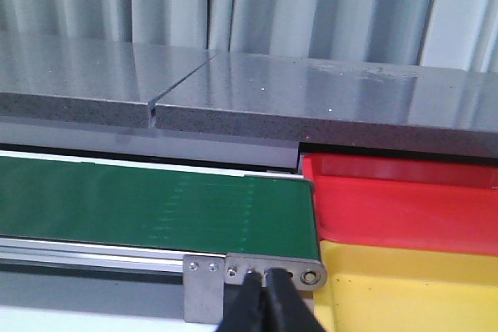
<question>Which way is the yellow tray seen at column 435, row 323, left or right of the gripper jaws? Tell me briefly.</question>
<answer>Should be right.</answer>
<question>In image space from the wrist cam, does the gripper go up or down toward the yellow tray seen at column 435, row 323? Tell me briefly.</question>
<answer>Camera frame says down.</answer>
